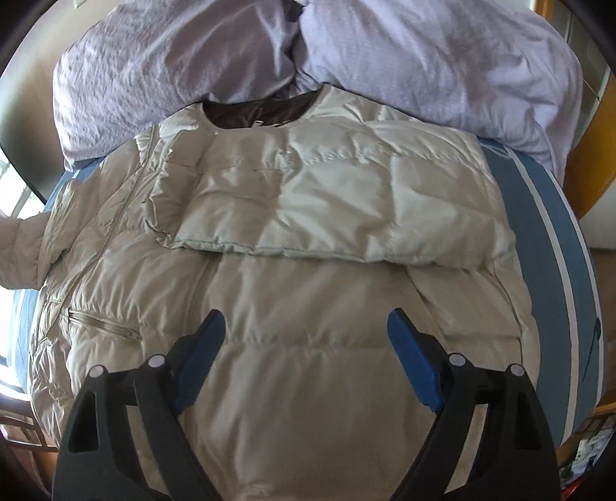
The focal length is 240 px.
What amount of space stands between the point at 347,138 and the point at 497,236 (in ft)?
0.518

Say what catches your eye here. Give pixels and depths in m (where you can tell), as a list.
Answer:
- cream puffer jacket (308, 309): 0.134 m
- blue striped bed sheet (546, 238)

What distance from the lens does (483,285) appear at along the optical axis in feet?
0.473

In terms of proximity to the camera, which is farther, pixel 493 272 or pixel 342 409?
pixel 493 272

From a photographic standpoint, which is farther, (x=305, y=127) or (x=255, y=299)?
(x=305, y=127)

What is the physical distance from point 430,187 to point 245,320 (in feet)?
0.498

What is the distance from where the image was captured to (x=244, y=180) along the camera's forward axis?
0.636 ft

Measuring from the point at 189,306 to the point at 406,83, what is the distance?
1.154 ft

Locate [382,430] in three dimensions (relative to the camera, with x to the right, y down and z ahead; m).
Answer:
(0.042, 0.099, 0.099)

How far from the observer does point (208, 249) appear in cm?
17.1

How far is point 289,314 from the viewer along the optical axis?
0.133 meters

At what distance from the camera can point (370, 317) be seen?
131 mm

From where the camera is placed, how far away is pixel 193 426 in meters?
0.105

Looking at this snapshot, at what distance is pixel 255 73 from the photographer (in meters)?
0.275

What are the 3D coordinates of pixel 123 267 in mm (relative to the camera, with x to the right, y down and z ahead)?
(-148, 13, 149)

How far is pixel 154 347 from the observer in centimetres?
12.1

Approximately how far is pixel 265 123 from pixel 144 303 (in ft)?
0.844

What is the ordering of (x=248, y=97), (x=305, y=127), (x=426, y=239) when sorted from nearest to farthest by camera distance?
(x=426, y=239) → (x=305, y=127) → (x=248, y=97)
